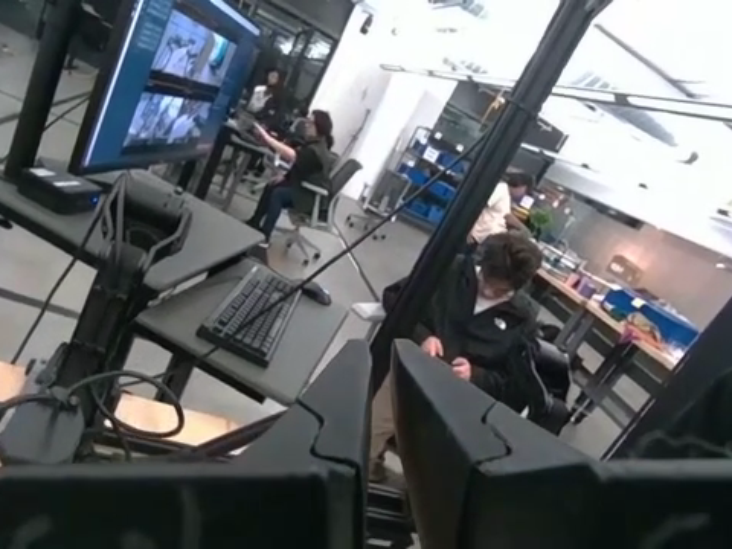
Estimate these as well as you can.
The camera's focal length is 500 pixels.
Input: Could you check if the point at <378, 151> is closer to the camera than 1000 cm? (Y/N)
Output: Y
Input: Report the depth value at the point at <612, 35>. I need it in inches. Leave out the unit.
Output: 175.6
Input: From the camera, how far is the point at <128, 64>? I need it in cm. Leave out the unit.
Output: 87.9
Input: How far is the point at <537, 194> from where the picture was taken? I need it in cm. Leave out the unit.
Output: 539.9
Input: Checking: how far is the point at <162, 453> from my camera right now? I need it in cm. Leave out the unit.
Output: 73.3
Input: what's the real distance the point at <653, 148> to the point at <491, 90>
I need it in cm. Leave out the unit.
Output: 167.5
